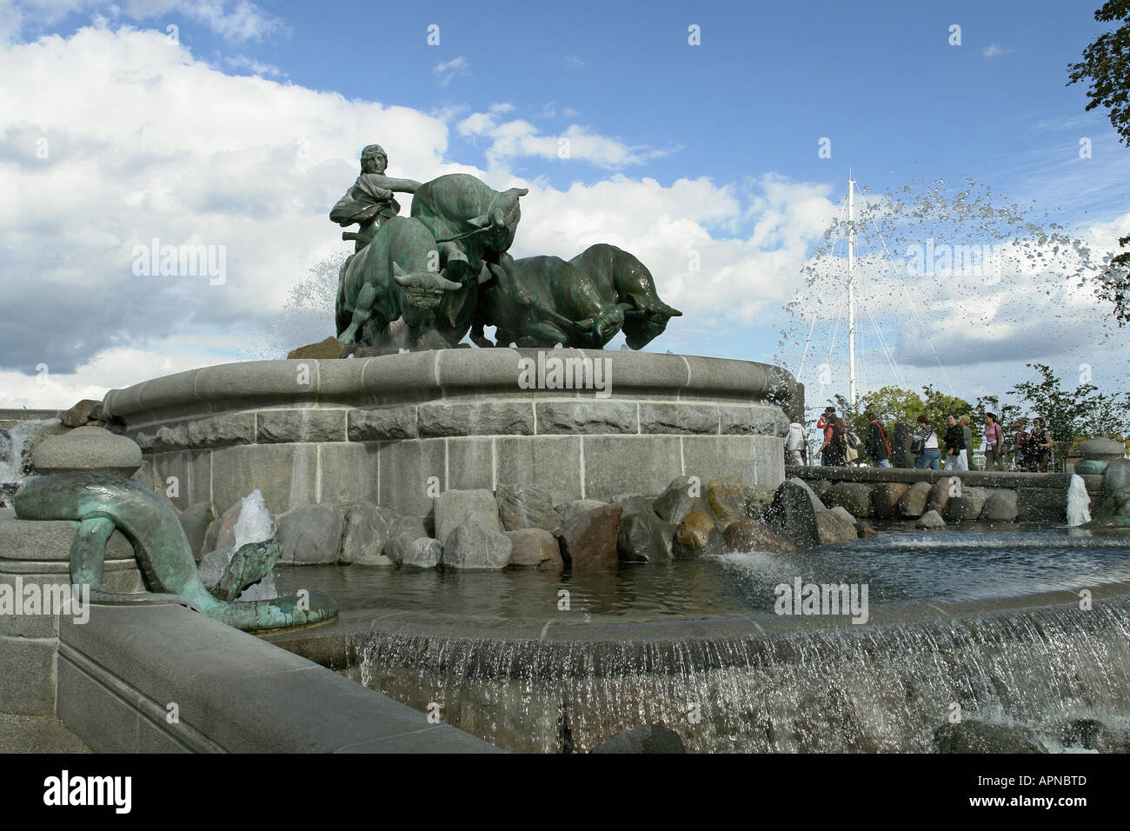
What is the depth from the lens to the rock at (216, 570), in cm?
588.7
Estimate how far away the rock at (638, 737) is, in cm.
269.1
